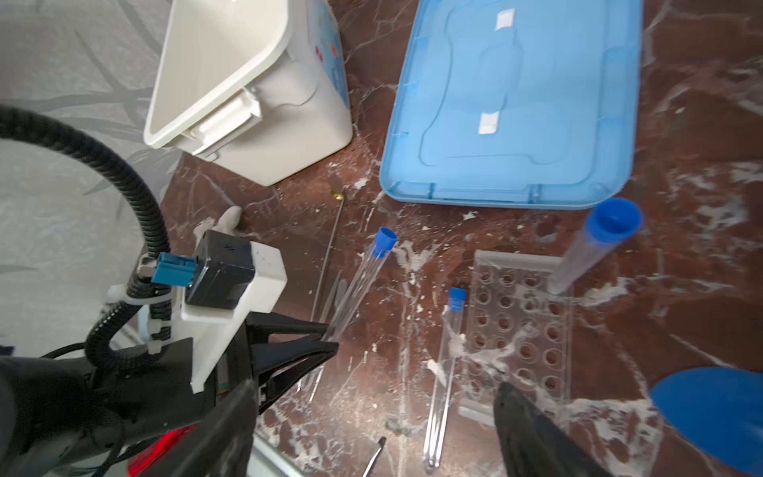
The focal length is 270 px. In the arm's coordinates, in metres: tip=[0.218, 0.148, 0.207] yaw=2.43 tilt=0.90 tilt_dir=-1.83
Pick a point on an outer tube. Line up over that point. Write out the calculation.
Outer tube: at (616, 217)
Where the gripper would land: (469, 355)
Gap right in the picture ≈ 0.090 m
Gap up in the picture ≈ 0.059 m
Picture right, in the arm's axes = (cos(yaw), sin(yaw)) = (cos(2.43), sin(2.43)) = (-0.757, 0.653)
Picture up, in the arm's axes = (-sin(yaw), cos(yaw)) = (-0.653, -0.757)
Move = gap right * picture right + gap up * picture up = 0.090 * (-0.757, 0.653) + 0.059 * (-0.653, -0.757) = (-0.107, 0.014) m
Goal = tip + move = (0.218, 0.148) + (-0.107, 0.014) = (0.111, 0.162) m
Distance to move = sqrt((-0.107)^2 + 0.014^2) = 0.108 m
Lined up to begin with (within 0.02 m)? 0.108 >= 0.02, so no
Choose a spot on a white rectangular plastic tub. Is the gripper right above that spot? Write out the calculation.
White rectangular plastic tub: at (250, 105)
Where the gripper would land: (469, 355)
Gap right in the picture ≈ -0.176 m
Gap up in the picture ≈ 0.241 m
Picture right, in the arm's axes = (cos(yaw), sin(yaw)) = (cos(2.43), sin(2.43)) = (-0.757, 0.653)
Picture up, in the arm's axes = (-sin(yaw), cos(yaw)) = (-0.653, -0.757)
Move = gap right * picture right + gap up * picture up = -0.176 * (-0.757, 0.653) + 0.241 * (-0.653, -0.757) = (-0.024, -0.297) m
Goal = tip + move = (0.218, 0.148) + (-0.024, -0.297) = (0.194, -0.149) m
Distance to move = sqrt((-0.024)^2 + (-0.297)^2) = 0.298 m
Lined up (within 0.02 m)? 0.298 >= 0.02, so no
